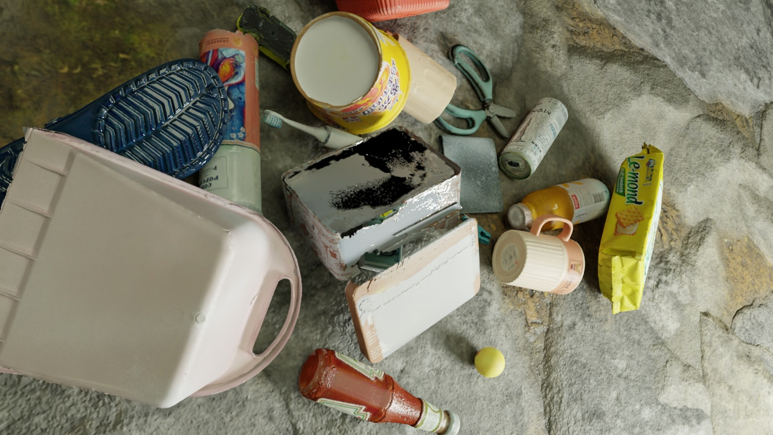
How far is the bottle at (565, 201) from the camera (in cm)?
86.4
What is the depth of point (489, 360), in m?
0.73
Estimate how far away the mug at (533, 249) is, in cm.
80.1
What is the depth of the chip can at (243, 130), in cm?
63.0
